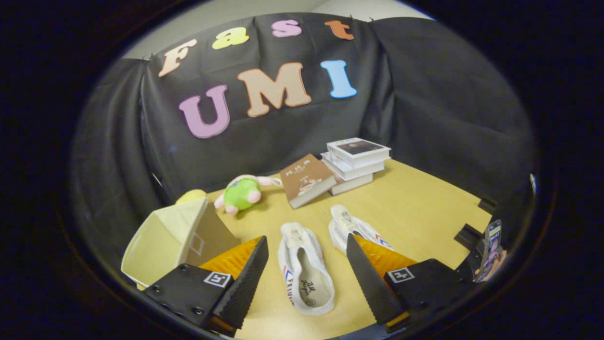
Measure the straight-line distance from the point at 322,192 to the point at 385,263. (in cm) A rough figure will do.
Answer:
Straight line: 43cm.
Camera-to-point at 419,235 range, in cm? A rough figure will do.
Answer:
Roughly 27cm from the viewpoint.
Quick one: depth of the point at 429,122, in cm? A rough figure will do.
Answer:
I'd say 72cm.
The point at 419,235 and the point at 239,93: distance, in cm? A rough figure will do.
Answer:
Somewhere around 103cm.
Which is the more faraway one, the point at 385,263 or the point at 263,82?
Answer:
It's the point at 263,82.
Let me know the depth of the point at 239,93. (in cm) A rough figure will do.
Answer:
About 74cm from the camera.
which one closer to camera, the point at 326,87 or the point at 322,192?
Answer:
The point at 322,192, it seems.
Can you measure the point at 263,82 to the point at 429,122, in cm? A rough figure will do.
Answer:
It comes to 104cm.
